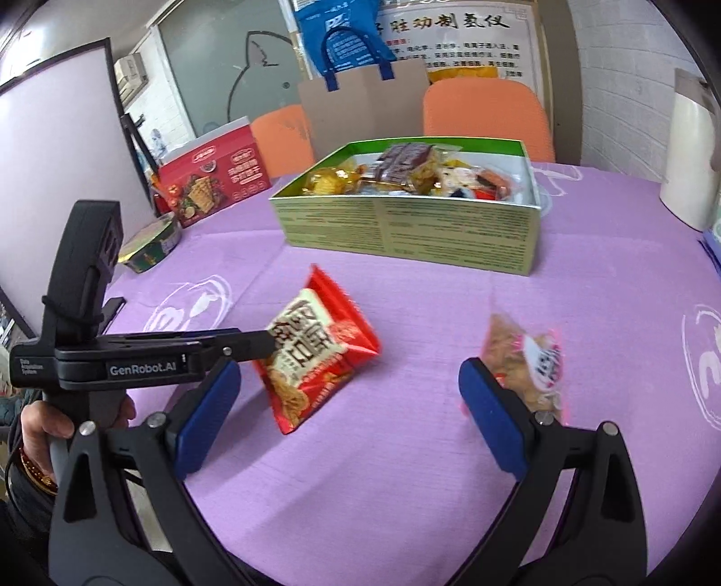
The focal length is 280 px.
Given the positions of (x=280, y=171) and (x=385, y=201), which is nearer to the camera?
(x=385, y=201)

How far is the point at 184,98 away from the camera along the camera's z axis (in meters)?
1.05

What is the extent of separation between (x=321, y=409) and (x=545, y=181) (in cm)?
40.6

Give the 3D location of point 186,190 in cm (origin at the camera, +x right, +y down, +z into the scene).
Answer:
(-32.2, -19.0, 46.1)

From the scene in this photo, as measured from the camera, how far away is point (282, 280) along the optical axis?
0.28m

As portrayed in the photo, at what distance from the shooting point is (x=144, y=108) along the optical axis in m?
1.15

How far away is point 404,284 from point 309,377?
11.4 centimetres

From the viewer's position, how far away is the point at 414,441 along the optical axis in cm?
13.6

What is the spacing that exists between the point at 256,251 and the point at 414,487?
307 millimetres

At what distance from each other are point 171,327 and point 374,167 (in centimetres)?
29.9

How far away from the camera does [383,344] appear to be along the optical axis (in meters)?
0.19

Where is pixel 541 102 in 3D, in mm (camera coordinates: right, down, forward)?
(669, -635, 626)

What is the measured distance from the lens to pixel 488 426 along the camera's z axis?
0.08 metres

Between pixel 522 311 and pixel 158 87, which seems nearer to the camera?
pixel 522 311

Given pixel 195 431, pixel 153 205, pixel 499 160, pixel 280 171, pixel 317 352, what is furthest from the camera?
pixel 280 171

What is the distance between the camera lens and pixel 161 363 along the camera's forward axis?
0.12 metres

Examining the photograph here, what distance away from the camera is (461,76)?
2.234ft
